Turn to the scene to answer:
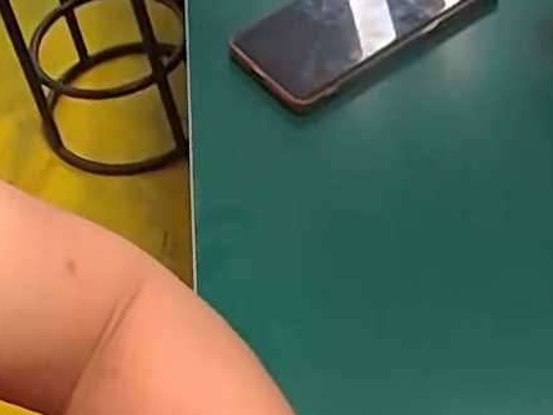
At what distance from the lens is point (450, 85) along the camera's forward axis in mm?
508

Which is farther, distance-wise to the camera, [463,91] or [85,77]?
[85,77]

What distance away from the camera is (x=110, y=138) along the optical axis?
1.667 metres

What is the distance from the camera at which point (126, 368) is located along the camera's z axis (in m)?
0.271

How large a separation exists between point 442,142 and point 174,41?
1.113 metres

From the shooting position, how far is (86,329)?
10.81 inches

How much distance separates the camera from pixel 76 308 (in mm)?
276

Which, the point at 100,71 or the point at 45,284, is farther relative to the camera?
the point at 100,71

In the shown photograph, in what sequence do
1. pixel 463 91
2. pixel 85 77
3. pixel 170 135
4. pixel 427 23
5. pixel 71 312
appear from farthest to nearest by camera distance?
pixel 85 77 → pixel 170 135 → pixel 463 91 → pixel 427 23 → pixel 71 312

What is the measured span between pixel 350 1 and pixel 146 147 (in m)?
1.150

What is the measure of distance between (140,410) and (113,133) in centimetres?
143.8

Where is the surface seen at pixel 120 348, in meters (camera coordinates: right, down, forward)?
(-0.057, 0.052, 0.272)

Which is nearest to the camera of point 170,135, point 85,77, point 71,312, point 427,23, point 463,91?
point 71,312

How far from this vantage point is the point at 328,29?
47.1 centimetres

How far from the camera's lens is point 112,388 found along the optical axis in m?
0.270

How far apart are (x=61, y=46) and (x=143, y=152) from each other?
340mm

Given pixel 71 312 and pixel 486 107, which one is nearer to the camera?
pixel 71 312

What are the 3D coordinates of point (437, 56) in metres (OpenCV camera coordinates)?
(0.104, -0.097, 0.486)

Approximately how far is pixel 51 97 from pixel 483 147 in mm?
1111

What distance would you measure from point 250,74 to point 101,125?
1252 mm

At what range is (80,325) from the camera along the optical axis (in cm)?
27.4

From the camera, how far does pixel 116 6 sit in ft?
5.194

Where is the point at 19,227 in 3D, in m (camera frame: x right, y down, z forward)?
(-0.096, 0.008, 0.280)
